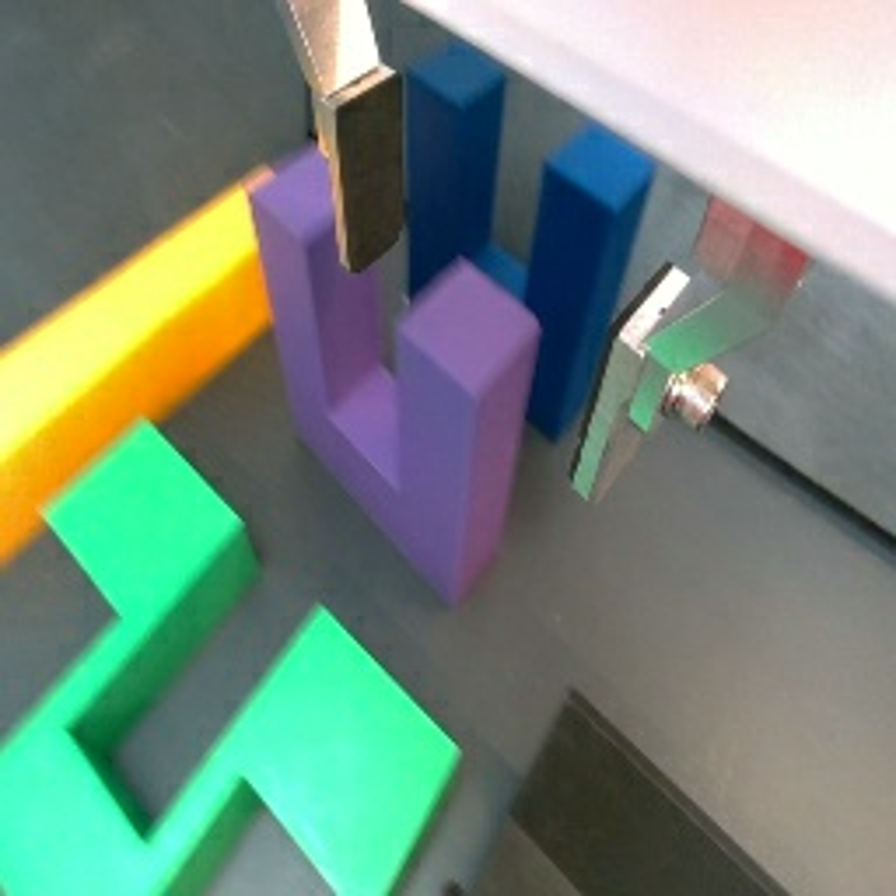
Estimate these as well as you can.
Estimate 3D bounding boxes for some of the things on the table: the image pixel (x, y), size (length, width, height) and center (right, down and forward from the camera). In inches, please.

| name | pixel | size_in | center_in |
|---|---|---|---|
| purple U-shaped block | [428, 449] | [3.9, 1.2, 3.9] | [-0.8, -0.5, 8.2] |

